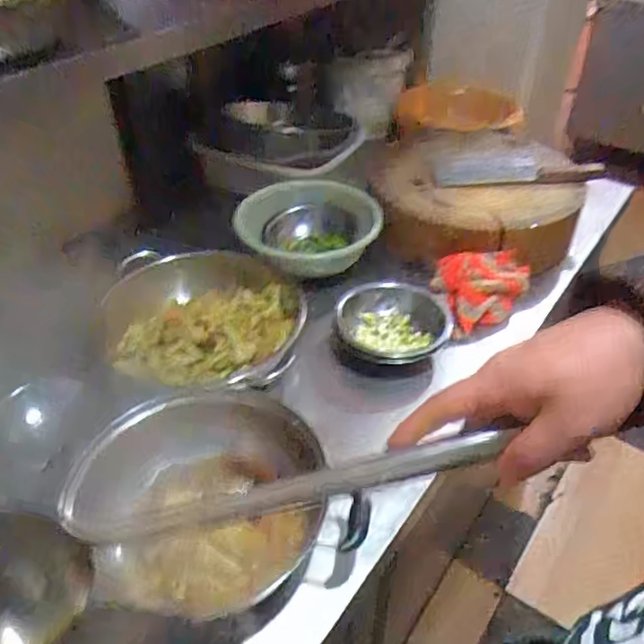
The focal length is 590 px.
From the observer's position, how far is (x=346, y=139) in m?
1.17

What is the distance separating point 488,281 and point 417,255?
0.19 metres

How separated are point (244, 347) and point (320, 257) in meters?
0.24

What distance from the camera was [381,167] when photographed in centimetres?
133.6

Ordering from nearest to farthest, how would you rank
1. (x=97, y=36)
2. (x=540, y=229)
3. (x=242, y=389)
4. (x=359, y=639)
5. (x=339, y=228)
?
(x=359, y=639)
(x=242, y=389)
(x=97, y=36)
(x=540, y=229)
(x=339, y=228)

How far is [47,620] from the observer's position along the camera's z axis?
403 mm

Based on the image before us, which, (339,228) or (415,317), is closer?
(415,317)

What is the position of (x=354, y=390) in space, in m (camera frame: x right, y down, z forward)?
(0.046, 0.096, 0.830)

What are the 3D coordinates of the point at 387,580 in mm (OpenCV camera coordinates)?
(68, 266, 610)

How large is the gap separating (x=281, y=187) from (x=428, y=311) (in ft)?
1.33

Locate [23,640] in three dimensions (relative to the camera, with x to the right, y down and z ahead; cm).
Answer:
(-20.0, 21.4, 39.8)

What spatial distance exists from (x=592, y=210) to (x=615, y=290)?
16.8 cm

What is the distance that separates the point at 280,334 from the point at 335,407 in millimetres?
157

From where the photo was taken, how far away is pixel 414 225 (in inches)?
41.29

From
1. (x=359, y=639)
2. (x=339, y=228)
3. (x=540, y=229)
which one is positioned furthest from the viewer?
(x=339, y=228)

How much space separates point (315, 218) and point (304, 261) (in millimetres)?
188

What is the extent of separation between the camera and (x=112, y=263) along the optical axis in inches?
36.15

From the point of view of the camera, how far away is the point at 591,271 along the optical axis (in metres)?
1.17

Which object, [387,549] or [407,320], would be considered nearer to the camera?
[387,549]

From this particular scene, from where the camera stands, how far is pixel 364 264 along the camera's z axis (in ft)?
3.56

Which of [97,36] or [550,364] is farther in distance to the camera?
[97,36]

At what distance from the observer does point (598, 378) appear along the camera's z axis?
13.27 inches

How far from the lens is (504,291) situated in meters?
0.94
